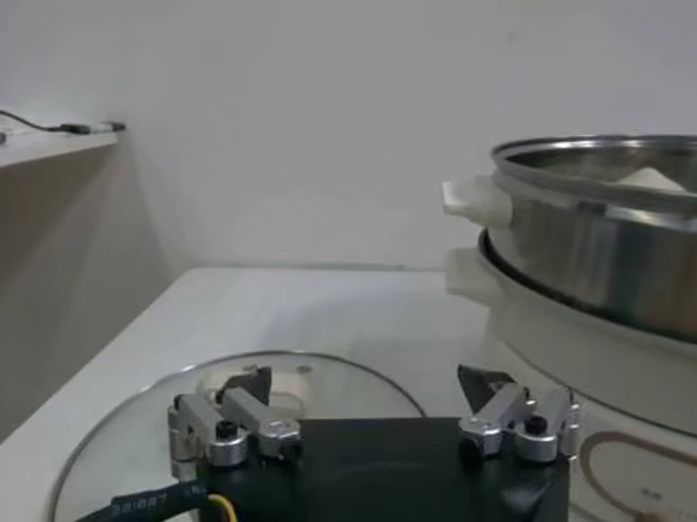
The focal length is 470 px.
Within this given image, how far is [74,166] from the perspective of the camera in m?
0.709

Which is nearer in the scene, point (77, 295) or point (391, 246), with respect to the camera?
point (391, 246)

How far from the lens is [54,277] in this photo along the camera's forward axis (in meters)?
0.773

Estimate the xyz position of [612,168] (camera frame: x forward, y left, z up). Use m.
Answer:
(0.439, -0.248, 0.087)

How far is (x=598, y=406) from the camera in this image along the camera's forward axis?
0.908 ft

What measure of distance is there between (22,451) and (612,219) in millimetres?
451

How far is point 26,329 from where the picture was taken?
2.663 feet

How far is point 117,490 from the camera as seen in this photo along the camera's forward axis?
327 millimetres

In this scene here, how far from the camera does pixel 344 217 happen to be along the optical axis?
2.297 ft

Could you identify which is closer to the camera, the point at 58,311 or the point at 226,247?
the point at 226,247

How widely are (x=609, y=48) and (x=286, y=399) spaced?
22.95 inches

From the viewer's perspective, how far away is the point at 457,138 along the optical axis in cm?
64.6

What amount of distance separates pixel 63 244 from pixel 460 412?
0.681 metres

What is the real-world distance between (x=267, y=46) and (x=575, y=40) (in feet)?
1.309

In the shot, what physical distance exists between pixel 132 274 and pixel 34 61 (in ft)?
1.116

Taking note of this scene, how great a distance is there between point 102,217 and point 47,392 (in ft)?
1.238

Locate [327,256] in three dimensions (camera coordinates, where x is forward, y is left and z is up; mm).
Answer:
(722, 33, 7)

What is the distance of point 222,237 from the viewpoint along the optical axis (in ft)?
2.387

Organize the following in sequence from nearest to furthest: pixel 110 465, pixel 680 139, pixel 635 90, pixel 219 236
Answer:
1. pixel 110 465
2. pixel 680 139
3. pixel 635 90
4. pixel 219 236

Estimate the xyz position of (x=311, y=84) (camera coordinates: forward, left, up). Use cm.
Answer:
(64.2, 5.1, 24.3)

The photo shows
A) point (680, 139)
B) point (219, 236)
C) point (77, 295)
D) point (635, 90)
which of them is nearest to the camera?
point (680, 139)

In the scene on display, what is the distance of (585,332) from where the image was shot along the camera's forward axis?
0.874ft

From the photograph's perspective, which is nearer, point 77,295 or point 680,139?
point 680,139
